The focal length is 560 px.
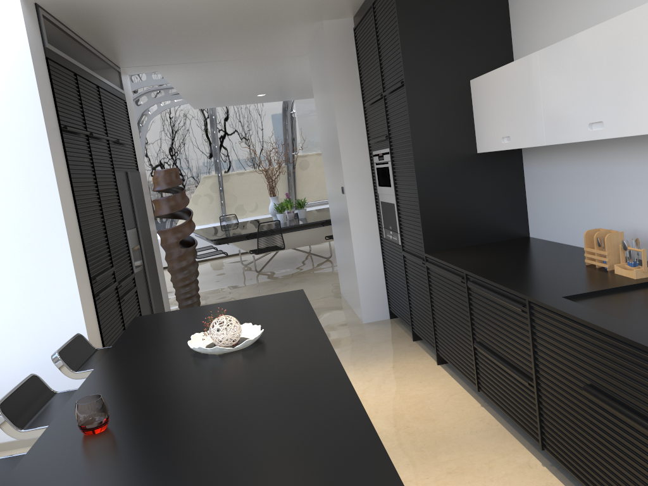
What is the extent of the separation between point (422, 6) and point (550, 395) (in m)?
2.71

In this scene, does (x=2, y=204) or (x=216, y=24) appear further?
(x=216, y=24)

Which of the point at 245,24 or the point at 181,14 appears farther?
the point at 245,24

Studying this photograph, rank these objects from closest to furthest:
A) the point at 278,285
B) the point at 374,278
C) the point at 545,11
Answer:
the point at 545,11
the point at 374,278
the point at 278,285

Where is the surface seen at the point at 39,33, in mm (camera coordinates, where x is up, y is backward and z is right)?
(1388, -3712, -1882)

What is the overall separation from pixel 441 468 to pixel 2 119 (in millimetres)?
3316

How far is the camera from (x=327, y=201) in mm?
12809

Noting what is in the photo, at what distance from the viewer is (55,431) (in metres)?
1.80

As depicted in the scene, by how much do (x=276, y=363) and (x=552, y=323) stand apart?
3.96ft

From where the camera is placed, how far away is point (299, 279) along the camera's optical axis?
8287mm

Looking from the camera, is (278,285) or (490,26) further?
(278,285)

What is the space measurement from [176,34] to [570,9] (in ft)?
10.6

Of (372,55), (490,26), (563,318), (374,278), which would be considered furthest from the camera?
(374,278)

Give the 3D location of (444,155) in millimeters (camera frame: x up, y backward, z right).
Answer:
(628, -4021, 864)

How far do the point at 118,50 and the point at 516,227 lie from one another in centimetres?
388

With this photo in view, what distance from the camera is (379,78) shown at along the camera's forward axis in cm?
463

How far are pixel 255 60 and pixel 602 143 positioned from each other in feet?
14.4

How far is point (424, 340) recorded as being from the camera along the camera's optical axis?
14.7ft

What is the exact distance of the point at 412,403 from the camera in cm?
361

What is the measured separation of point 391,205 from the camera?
4.84m

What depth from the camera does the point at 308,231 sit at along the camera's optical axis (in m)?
9.10

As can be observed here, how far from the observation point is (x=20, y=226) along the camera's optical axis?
362 cm

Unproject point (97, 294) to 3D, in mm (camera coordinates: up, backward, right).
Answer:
(-370, -4028, -1624)
